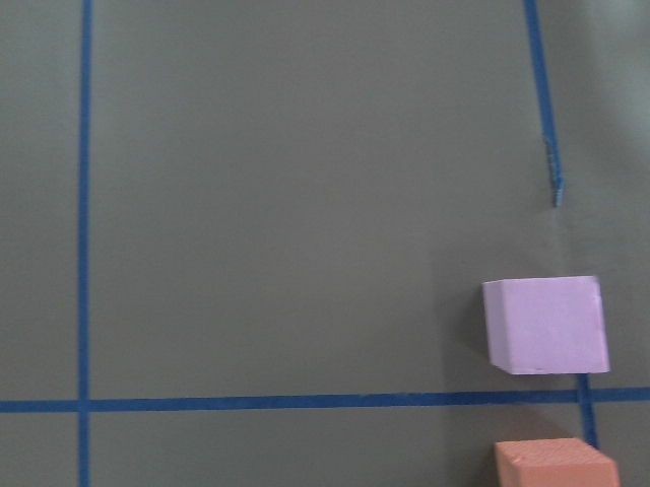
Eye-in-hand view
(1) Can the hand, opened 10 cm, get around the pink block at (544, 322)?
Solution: yep
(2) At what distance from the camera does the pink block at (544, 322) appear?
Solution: 31 cm
